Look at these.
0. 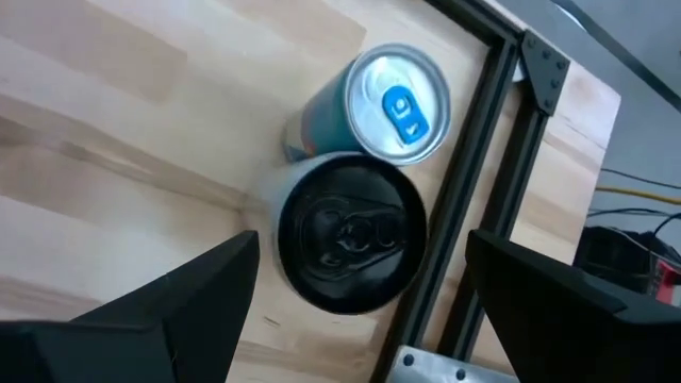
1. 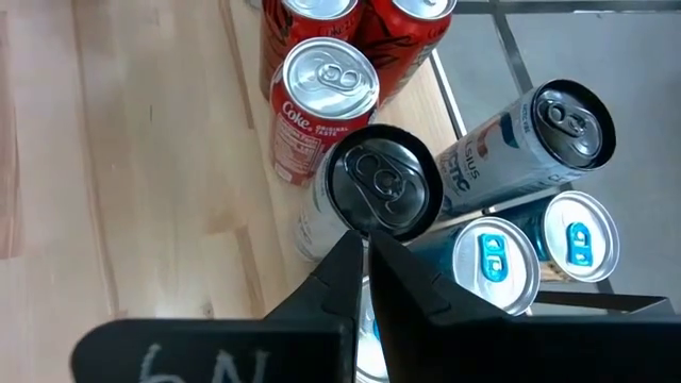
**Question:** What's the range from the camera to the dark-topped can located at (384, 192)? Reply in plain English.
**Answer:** From the viewpoint of this photo, the dark-topped can located at (384, 192) is 15 centimeters away.

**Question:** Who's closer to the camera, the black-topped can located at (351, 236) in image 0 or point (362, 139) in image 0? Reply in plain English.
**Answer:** Of the black-topped can located at (351, 236) in image 0 and point (362, 139) in image 0, the shallower in depth is the black-topped can located at (351, 236) in image 0.

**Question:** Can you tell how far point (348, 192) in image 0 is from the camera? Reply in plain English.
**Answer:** The range from the camera to point (348, 192) in image 0 is 12 centimeters.

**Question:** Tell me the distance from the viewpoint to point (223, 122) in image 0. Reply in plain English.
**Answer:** The distance from the camera to point (223, 122) in image 0 is 25 centimeters.

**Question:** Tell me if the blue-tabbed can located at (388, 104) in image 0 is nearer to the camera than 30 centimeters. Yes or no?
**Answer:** Yes

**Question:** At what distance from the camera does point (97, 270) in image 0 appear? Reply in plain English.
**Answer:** Point (97, 270) in image 0 sits 22 centimeters from the camera.

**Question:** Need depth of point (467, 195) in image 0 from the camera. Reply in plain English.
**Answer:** Looking through the camera, point (467, 195) in image 0 is about 30 centimeters away.

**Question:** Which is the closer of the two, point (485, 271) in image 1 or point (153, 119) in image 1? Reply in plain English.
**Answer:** Of point (485, 271) in image 1 and point (153, 119) in image 1, the camera is closer to point (485, 271) in image 1.

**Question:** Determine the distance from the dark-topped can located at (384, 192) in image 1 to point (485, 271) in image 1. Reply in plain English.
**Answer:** Going straight from the dark-topped can located at (384, 192) in image 1 to point (485, 271) in image 1 covers 7 centimeters.

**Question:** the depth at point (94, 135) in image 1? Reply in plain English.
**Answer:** From the lens, point (94, 135) in image 1 is about 32 centimeters away.

